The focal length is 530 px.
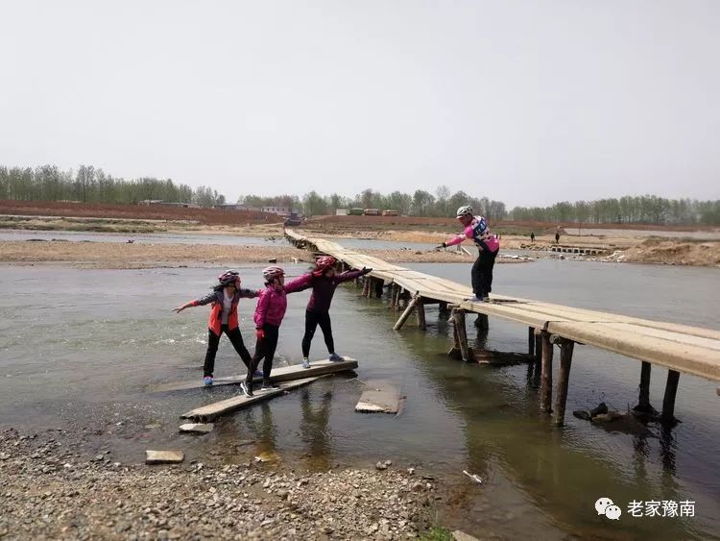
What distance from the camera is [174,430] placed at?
269 inches

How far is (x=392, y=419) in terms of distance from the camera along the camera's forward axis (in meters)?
7.55

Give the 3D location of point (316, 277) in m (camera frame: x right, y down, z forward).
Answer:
(-0.73, 0.11, 8.86)

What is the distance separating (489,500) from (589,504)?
3.40ft

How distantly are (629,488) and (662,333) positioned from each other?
2248 mm

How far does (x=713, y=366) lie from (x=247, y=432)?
528 centimetres

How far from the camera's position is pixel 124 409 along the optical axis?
7.56 metres

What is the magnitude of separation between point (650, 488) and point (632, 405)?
3.02 meters

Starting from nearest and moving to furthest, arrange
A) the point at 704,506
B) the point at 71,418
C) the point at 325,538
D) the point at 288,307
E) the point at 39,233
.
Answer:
the point at 325,538
the point at 704,506
the point at 71,418
the point at 288,307
the point at 39,233

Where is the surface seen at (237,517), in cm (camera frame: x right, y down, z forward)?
(-110, 221, 476)

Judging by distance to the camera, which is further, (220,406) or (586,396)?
(586,396)

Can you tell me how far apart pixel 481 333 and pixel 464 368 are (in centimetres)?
398

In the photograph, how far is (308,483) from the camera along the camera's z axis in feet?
17.8

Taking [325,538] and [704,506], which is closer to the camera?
[325,538]

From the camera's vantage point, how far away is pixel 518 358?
11.2 m

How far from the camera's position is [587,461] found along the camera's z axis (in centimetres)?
638

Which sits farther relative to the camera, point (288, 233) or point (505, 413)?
point (288, 233)

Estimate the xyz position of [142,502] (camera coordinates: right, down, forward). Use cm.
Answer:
(-202, 215, 492)

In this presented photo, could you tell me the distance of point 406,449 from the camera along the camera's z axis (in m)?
6.52

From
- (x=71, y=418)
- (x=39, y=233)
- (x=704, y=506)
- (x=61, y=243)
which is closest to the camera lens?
(x=704, y=506)

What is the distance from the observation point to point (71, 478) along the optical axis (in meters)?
5.41

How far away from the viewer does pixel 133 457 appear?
6.00 metres

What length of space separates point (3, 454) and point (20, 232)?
2384 inches
